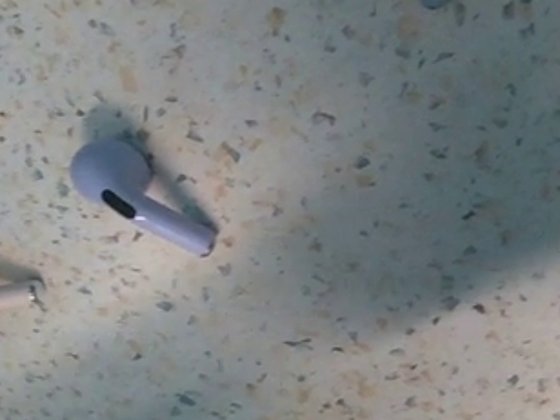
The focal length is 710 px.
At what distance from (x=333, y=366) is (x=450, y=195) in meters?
0.05

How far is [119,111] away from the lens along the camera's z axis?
0.505ft

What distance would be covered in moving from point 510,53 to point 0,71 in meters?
0.11

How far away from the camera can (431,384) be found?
0.14 metres

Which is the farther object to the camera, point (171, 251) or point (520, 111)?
point (171, 251)

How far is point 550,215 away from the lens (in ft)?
0.39

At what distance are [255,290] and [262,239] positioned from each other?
0.042 ft

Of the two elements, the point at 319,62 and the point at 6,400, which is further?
the point at 6,400

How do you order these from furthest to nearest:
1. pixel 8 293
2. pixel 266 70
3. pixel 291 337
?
1. pixel 8 293
2. pixel 291 337
3. pixel 266 70

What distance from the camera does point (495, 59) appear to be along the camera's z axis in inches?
4.48

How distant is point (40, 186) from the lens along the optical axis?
0.567ft

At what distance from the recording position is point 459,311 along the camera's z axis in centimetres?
13.3

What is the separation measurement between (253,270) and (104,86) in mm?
48

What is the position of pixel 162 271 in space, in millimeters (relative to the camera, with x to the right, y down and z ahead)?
(-26, 14, 165)

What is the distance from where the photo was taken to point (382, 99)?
12.5cm

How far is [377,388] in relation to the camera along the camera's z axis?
0.489 ft

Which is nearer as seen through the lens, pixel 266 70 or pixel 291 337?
pixel 266 70

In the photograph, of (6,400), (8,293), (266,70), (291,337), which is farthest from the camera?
(6,400)

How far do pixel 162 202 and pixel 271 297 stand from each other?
31 mm

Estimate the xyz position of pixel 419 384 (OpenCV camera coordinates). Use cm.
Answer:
(2.9, 3.6, 14.4)

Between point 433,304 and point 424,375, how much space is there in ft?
0.06

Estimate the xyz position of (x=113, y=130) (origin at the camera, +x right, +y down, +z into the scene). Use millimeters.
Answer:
(-34, -16, 156)

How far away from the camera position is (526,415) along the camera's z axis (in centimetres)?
13.4
